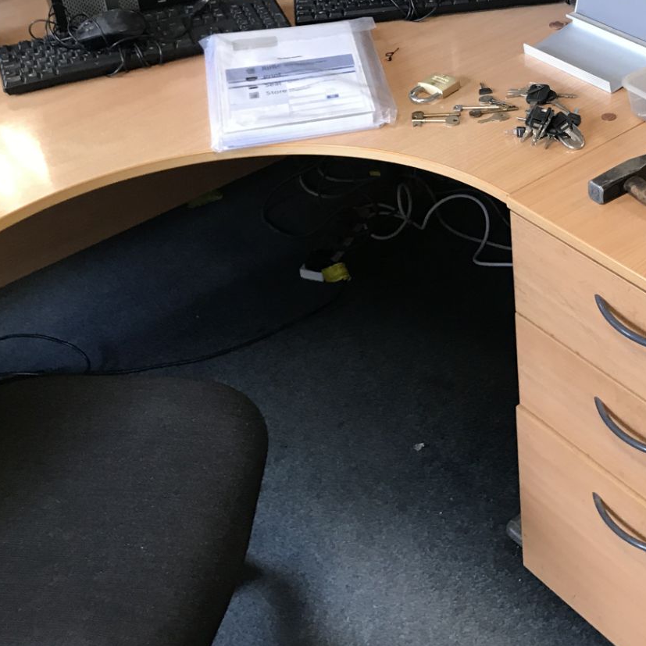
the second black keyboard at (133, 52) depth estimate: 2.03 m
